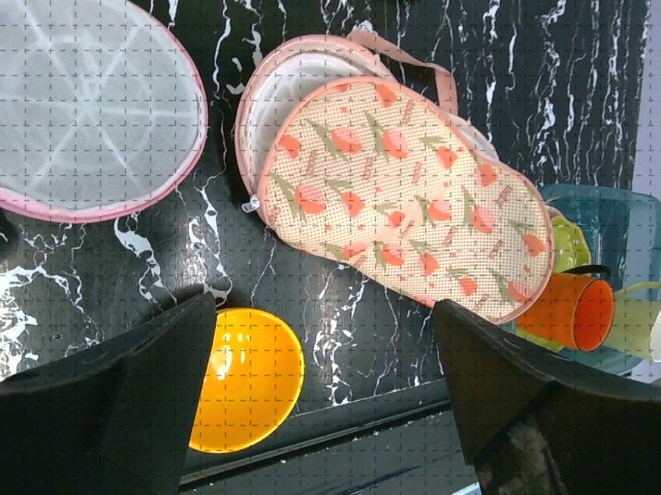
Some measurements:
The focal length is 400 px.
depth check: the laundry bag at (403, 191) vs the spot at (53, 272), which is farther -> the laundry bag at (403, 191)
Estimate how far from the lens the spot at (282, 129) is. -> 32.1 centimeters
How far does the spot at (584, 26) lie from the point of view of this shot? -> 58.0 centimeters
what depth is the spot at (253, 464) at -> 38.1 centimeters
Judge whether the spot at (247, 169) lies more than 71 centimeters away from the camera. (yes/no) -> no
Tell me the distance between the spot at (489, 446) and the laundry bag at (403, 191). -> 28.7 centimeters
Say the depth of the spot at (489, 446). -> 9.8 centimeters
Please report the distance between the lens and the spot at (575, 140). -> 59.7 centimeters
